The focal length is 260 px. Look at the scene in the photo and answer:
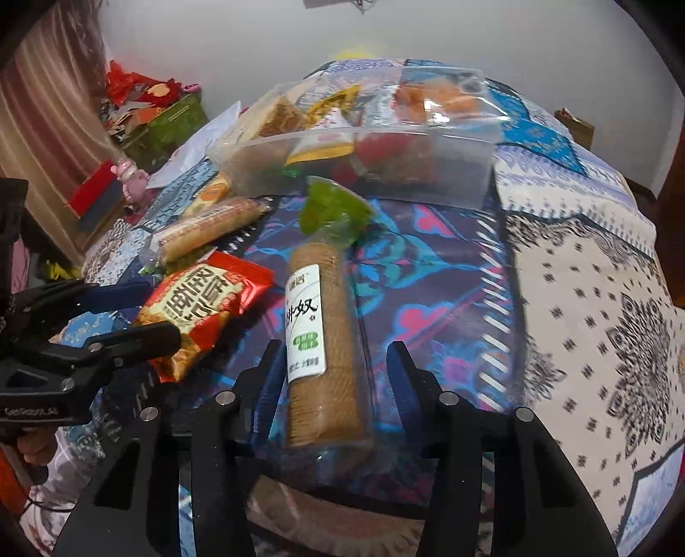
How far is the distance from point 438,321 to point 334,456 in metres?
0.09

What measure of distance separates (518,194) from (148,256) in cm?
31.4

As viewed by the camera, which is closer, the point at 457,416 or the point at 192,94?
the point at 457,416

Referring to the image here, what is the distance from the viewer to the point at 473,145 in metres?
0.13

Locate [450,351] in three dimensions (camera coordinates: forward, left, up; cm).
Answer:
(12.0, -5.7, -3.3)

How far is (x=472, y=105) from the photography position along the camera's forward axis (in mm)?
123

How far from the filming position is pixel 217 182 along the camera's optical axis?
0.27 meters

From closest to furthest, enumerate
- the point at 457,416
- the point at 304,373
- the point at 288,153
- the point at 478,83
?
the point at 457,416
the point at 304,373
the point at 478,83
the point at 288,153

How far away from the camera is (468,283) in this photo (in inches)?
5.52

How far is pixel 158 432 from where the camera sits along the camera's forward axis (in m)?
0.06

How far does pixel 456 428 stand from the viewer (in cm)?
6.1

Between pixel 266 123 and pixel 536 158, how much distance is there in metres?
0.28

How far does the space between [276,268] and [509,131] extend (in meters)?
0.30

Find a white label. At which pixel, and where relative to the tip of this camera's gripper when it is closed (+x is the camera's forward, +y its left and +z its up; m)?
(321, 339), offset (-0.026, 0.006, 0.015)

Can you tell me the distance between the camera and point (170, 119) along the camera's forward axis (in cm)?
107.7

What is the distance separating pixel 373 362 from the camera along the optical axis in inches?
5.05

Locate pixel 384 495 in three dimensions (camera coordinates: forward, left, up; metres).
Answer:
(0.084, -0.021, -0.089)

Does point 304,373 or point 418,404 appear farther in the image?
point 304,373
